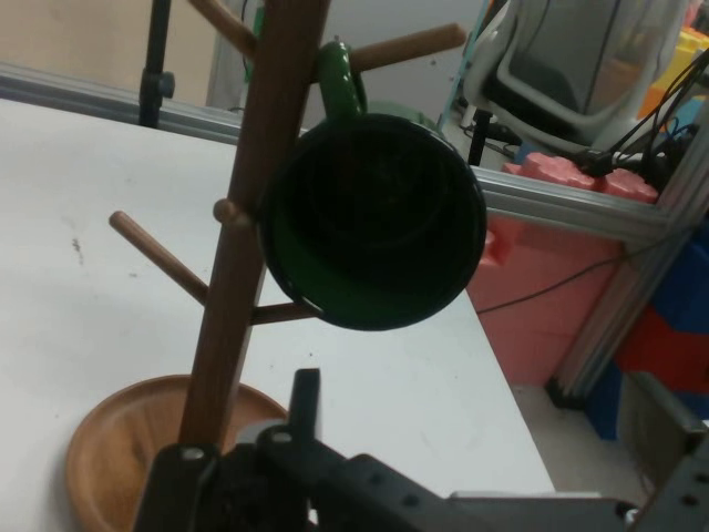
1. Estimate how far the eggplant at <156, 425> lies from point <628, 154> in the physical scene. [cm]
I don't see the eggplant anywhere in the frame.
2. Locate the green mug and estimate the distance from the camera (cm).
<371, 221>, 35.3 cm
3. How far is it from point <222, 173> over to point <215, 69>? [cm]
40.3 cm
4. Which lies at a shorter distance from the camera: point <666, 331> or point <9, 129>?
point <9, 129>
